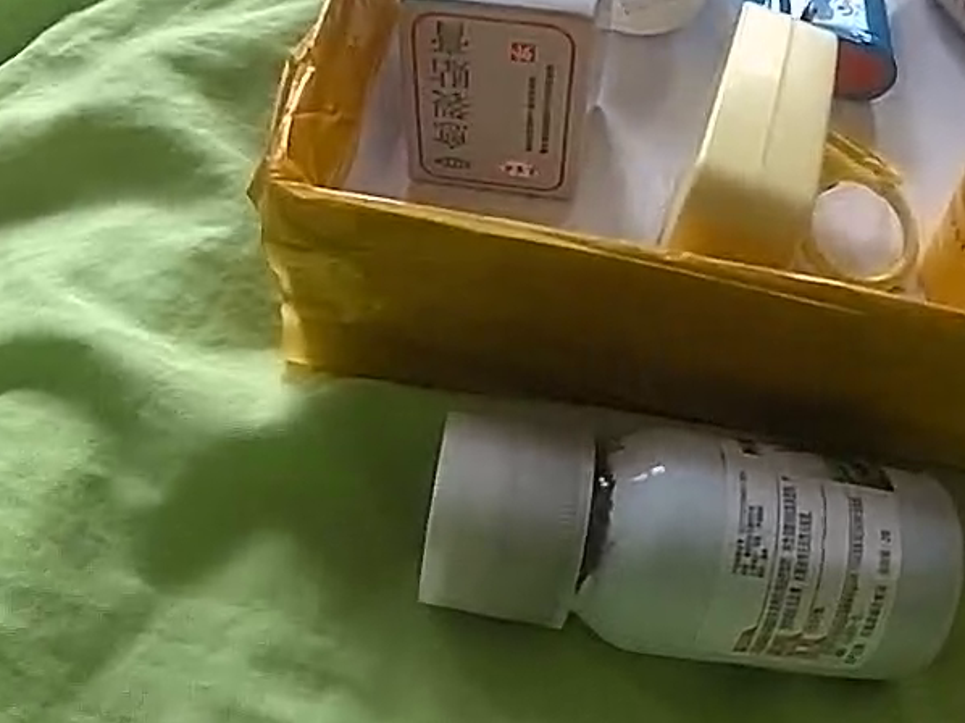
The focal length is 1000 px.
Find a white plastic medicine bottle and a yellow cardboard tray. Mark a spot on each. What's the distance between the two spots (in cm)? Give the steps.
White plastic medicine bottle: pixel (688, 541), depth ~ 13.5 cm
Yellow cardboard tray: pixel (418, 294), depth ~ 14.2 cm
Offset across the image ~ 5.2 cm
Depth offset = 14.2 - 13.5 = 0.7 cm
Straight-line distance = sqrt(offset across the image**2 + depth offset**2) = sqrt(5.2**2 + 0.7**2) = 5.2 cm
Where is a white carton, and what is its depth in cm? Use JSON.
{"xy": [499, 10], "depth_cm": 14.9}
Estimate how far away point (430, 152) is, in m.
0.179
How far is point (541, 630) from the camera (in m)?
0.147
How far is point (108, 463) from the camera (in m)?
0.139
